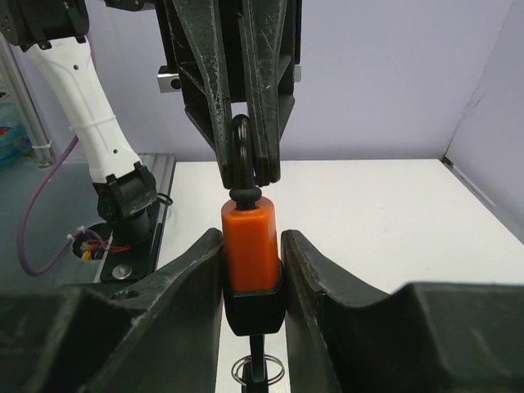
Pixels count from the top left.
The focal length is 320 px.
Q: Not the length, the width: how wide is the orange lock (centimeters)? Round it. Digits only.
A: 2
